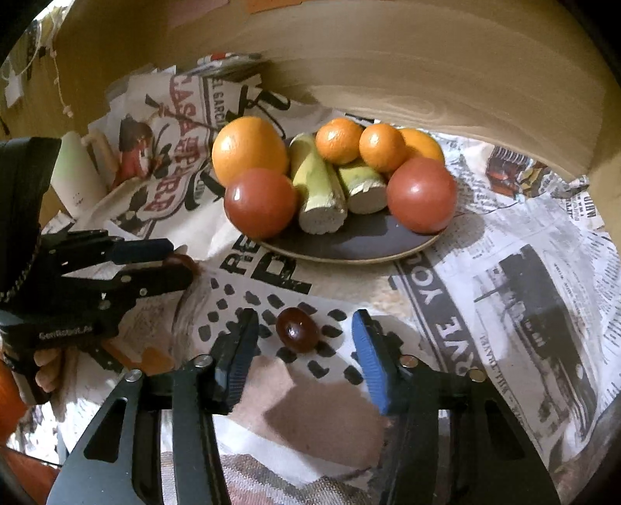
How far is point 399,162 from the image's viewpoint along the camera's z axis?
0.14m

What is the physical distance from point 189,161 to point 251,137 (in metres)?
0.20

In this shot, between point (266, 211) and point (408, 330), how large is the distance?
0.10 meters

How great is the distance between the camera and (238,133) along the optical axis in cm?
15.1

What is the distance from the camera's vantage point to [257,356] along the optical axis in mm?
122

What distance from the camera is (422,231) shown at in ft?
0.45

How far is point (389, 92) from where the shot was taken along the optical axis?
242 mm

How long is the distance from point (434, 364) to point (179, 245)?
0.681ft

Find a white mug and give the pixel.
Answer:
[78,179]

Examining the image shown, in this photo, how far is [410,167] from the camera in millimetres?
131

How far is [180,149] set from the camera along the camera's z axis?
27.6 centimetres

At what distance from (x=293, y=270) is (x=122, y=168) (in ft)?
1.17

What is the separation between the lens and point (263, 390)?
0.11 m

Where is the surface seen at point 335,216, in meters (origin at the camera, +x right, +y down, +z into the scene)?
(0.019, -0.025, 0.143)

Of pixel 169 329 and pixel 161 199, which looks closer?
pixel 169 329

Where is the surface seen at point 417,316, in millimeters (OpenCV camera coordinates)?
(66, 34, 126)

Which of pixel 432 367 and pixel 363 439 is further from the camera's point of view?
pixel 432 367

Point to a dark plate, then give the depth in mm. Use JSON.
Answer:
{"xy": [349, 245], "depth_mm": 152}

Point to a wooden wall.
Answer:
[427, 66]

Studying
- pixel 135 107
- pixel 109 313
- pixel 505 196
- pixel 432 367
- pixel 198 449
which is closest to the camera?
pixel 198 449
